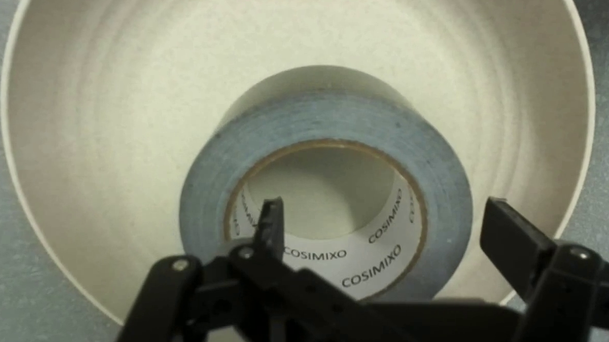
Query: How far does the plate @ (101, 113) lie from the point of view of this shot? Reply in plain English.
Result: Roughly 178 mm from the viewpoint.
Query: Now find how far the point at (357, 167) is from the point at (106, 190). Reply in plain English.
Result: ~128 mm
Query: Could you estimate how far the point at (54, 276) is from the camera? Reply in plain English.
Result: 234 mm.
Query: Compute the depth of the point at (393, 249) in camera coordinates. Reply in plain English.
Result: Its depth is about 171 mm.
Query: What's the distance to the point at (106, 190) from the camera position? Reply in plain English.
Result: It's 193 mm away.
